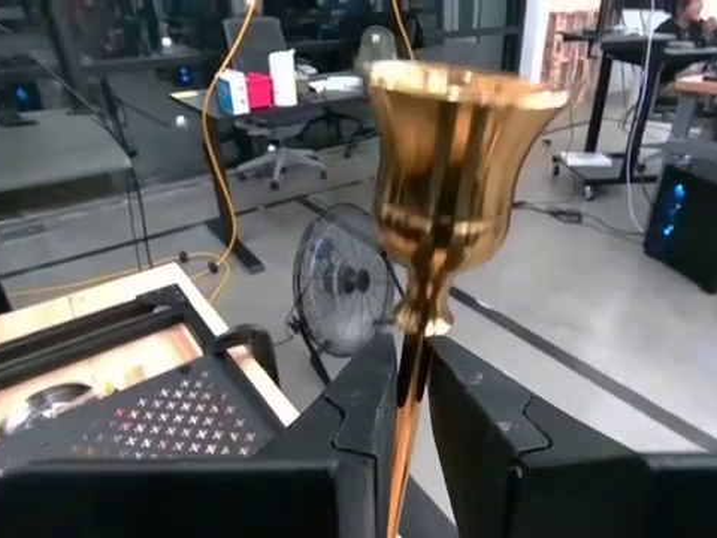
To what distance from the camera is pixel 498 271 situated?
2396mm

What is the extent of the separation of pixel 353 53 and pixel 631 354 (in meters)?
3.35

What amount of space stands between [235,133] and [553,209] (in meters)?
2.43

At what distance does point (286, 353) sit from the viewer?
6.300 ft

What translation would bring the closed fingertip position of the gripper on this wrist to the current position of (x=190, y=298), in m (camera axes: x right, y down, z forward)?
(-0.262, 0.024, 0.610)

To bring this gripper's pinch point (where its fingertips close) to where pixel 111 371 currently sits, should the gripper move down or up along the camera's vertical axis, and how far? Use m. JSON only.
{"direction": "down", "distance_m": 0.106}

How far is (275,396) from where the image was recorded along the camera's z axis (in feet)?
1.75

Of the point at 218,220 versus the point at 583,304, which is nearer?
the point at 583,304

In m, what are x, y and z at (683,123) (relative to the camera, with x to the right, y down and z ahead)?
(1.661, -0.744, 2.393)

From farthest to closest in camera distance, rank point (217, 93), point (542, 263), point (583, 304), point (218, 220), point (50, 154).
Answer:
1. point (218, 220)
2. point (542, 263)
3. point (217, 93)
4. point (583, 304)
5. point (50, 154)

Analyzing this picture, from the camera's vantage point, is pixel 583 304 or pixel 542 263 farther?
pixel 542 263

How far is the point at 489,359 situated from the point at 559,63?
4249mm

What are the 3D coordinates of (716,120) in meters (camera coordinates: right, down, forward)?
(1.862, -0.774, 2.430)

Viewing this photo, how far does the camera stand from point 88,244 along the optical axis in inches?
112.26

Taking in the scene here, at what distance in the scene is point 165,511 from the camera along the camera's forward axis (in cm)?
3.5

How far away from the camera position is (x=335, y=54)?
13.323 feet

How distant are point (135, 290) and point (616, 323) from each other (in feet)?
6.17

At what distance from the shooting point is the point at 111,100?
3520 millimetres

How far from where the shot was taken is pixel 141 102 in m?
3.60

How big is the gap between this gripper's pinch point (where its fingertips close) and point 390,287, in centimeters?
175.3

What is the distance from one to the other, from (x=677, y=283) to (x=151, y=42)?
3667mm

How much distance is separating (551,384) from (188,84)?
10.821 ft

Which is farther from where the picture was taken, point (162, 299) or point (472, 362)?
point (162, 299)

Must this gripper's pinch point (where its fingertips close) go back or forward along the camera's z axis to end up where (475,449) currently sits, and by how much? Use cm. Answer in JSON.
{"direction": "back", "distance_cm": 3.6}

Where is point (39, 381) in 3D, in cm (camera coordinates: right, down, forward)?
(-38.2, 13.5, 58.4)

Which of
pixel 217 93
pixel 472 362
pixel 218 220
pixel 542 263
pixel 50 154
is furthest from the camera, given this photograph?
pixel 218 220

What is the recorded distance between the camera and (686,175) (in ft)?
7.08
